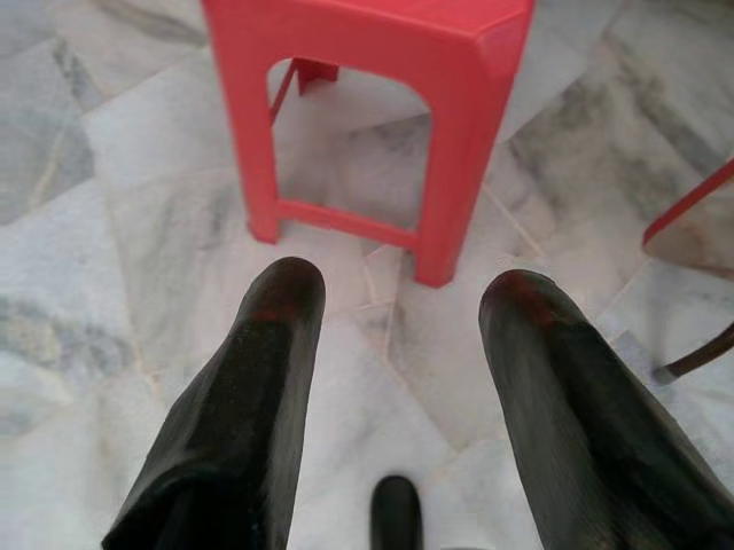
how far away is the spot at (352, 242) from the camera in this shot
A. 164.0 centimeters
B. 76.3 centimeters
B.
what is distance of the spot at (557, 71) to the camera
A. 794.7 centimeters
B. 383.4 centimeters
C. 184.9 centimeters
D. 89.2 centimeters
D.
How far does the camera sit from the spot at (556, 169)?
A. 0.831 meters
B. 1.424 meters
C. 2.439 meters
A.
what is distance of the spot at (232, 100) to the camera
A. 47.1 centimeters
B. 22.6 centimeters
A.
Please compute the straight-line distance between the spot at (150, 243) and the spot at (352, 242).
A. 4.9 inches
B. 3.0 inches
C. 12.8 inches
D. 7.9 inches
C.
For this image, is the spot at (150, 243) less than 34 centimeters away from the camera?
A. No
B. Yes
A.
